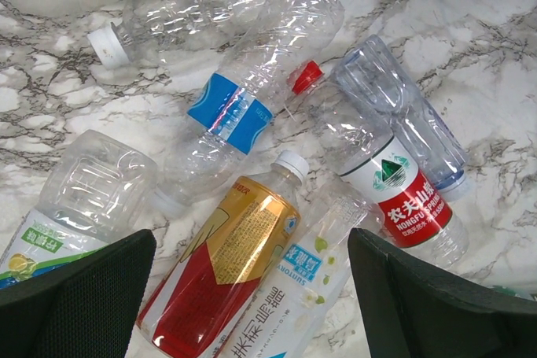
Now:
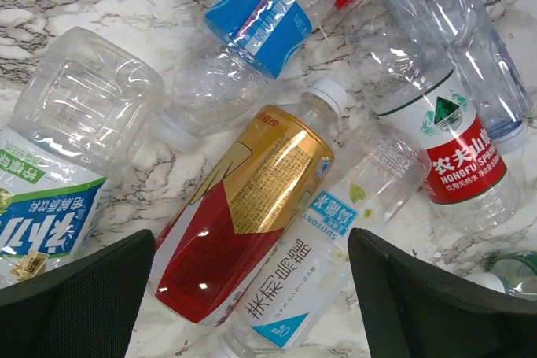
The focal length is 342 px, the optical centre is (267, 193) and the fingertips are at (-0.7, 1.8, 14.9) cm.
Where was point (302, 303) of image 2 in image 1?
[280, 343]
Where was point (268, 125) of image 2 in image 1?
[241, 193]
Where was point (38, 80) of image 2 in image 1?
[59, 173]
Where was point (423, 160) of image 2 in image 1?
[377, 212]
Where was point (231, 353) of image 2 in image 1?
out of view
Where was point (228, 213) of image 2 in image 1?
[211, 268]
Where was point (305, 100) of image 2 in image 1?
[273, 169]
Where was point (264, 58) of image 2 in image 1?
[234, 142]
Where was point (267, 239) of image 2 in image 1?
[246, 288]
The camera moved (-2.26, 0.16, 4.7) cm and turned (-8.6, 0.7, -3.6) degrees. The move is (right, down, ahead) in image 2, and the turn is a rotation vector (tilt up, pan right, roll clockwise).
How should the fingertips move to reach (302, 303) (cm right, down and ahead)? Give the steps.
Match in image 1: (280, 343)
Lens distortion: small
With the camera's turn undone = (280, 343) rotated by (8.6, -0.7, 3.6) degrees = (268, 286)
Disparity in x = 268 - 302 = -34 px
Pixels from centre = 268 - 267 = 1 px
Depth = (focal length · move right - pixels from centre · move ahead) / disparity = (342 · (-2.26) - 1 · 4.7) / (-34) = (-772.92 - 4.7) / (-34) = -777.62 / (-34) = 22.9 cm
Right of the camera = (x - centre x) · depth / focal length = (302 - 267) · 22.9 / 342 = 2.3 cm
Down from the camera = (y - centre y) · depth / focal length = (303 - 193) · 22.9 / 342 = 7.4 cm
From the fingertips = (right, down, depth) - fingertips = (2.3, 7.4, 22.9) - (-0.7, 1.8, 14.9) = (3.0, 5.6, 8.0) cm
If I closed now, would that point be between the fingertips? no
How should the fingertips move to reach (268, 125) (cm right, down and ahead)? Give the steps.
Match in image 1: (241, 193)
Lens distortion: small
With the camera's turn undone = (241, 193) rotated by (8.6, -0.7, 3.6) degrees = (238, 139)
Disparity in x = 238 - 268 = -30 px
Pixels from centre = 238 - 267 = -29 px
Depth = (focal length · move right - pixels from centre · move ahead) / disparity = (342 · (-2.26) - (-29) · 4.7) / (-30) = (-772.92 - (-136.3)) / (-30) = -636.62 / (-30) = 21.2 cm
Right of the camera = (x - centre x) · depth / focal length = (268 - 267) · 21.2 / 342 = 0.1 cm
Down from the camera = (y - centre y) · depth / focal length = (125 - 193) · 21.2 / 342 = -4.2 cm
From the fingertips = (right, down, depth) - fingertips = (0.1, -4.2, 21.2) - (-0.7, 1.8, 14.9) = (0.8, -6.0, 6.3) cm
If I closed now, would that point be between the fingertips? no
